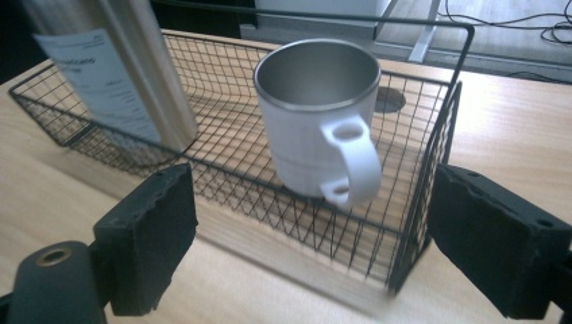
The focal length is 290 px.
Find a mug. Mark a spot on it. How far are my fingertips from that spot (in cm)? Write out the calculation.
Where the fingertips would meet: at (308, 178), depth ≈ 11.2 cm
Mug: at (317, 115), depth ≈ 17.7 cm
Forward = object depth - fingertip depth = 17.7 - 11.2 = 6.5 cm
Right of the fingertips ≈ 1.1 cm
Down from the fingertips ≈ -3.4 cm
Distance = √(forward² + right² + down²) = √(6.5² + 1.1² + (-3.4)²) = 7.4 cm
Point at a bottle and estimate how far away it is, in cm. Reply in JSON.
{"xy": [115, 66], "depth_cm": 22.2}
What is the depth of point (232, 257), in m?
0.226
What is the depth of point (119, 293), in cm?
6.5
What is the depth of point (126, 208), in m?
0.068
